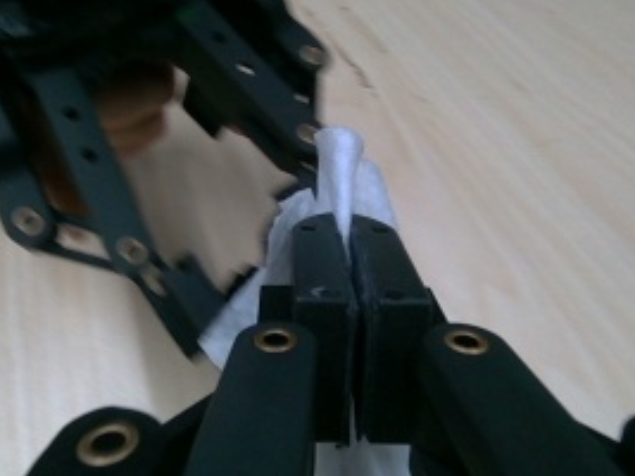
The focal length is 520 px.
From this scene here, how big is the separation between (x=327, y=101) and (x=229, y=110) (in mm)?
136

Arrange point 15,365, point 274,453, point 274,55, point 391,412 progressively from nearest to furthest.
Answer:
point 274,453, point 391,412, point 274,55, point 15,365

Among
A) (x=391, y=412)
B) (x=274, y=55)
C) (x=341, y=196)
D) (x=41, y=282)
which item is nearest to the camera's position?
(x=391, y=412)

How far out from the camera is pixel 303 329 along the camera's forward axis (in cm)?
7.1

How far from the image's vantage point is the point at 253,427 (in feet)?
0.180

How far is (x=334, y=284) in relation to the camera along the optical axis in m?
0.080

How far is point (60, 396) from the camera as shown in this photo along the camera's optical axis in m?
0.162

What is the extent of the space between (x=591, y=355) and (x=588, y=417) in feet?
0.076

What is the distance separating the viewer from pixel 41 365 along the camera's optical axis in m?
0.167

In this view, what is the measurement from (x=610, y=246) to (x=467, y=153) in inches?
2.84

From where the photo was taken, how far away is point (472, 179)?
23.8 cm

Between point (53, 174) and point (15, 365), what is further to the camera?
point (15, 365)

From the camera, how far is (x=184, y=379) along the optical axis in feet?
0.553

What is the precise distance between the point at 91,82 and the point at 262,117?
0.141 ft

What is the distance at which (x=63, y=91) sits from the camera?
0.368 feet

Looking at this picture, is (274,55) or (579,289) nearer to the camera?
(274,55)

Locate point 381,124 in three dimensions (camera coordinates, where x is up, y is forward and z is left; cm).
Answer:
(5.6, 25.8, -3.2)

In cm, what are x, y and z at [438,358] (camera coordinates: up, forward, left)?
(-1.5, 6.6, -1.5)

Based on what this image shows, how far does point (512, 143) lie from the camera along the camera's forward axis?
256 millimetres

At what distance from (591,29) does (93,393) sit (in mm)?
351

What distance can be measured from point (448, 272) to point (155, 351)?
112 mm

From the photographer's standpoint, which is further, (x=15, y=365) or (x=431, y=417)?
(x=15, y=365)

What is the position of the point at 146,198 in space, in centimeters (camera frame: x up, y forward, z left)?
(1.7, 21.6, 7.3)
